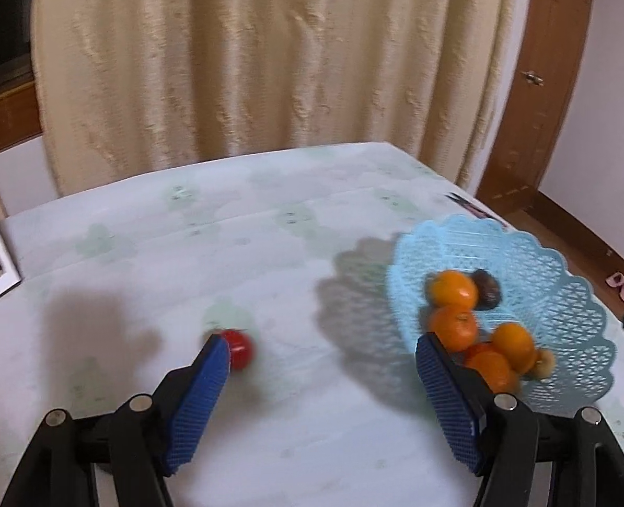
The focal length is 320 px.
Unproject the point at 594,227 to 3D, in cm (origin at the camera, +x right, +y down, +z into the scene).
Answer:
(199.0, -18.8, 161.1)

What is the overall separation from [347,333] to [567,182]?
2410mm

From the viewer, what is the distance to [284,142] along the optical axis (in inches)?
26.11

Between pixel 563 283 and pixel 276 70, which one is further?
pixel 276 70

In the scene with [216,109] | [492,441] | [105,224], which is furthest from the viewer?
[216,109]

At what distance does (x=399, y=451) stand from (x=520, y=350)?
11.6cm

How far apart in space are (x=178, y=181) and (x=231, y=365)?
26.4cm

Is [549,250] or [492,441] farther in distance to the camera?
[549,250]

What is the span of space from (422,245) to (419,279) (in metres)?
0.030

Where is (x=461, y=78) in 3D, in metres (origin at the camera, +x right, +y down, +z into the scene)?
(0.413, -0.491, 0.729)

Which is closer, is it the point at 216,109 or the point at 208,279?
the point at 208,279

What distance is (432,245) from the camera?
27.7cm

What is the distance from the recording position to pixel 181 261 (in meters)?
0.285

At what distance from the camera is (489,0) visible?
58.1cm

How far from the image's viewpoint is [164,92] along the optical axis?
0.440 meters

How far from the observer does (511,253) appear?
280 mm

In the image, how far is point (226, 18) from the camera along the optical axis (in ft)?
1.318

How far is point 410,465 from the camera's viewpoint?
0.535 ft

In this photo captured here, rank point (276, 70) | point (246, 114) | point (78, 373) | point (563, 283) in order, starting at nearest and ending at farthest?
point (78, 373)
point (563, 283)
point (276, 70)
point (246, 114)

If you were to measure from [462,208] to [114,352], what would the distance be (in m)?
0.438

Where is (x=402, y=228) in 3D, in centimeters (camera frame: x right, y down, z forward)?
(10.3, -2.9, 35.8)

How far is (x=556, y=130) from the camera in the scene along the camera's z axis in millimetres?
1599

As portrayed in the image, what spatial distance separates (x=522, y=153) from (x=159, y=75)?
1858mm
